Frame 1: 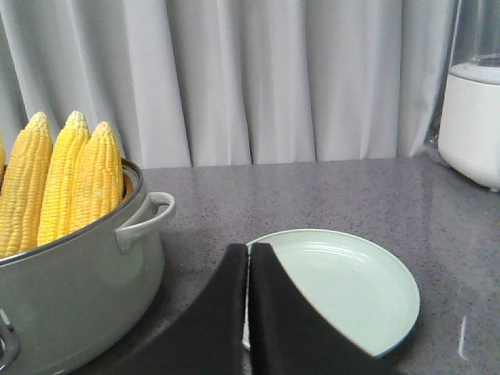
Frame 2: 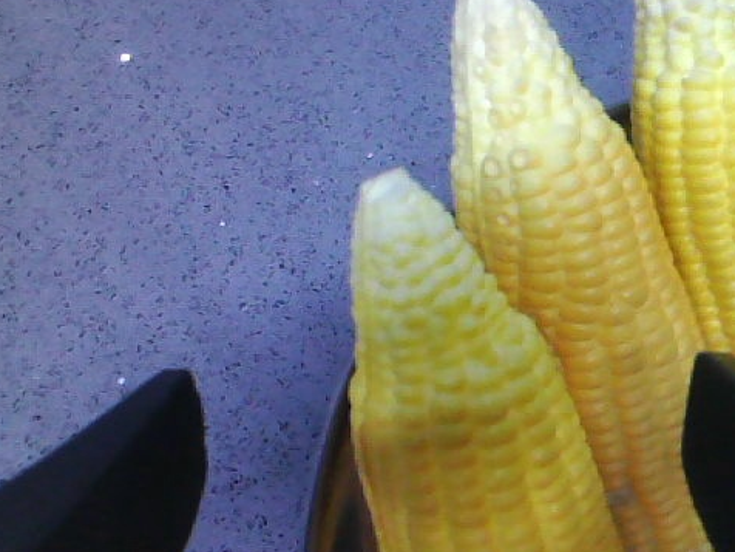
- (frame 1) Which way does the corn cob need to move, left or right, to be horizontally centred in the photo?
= right
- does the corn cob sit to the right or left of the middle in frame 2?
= right
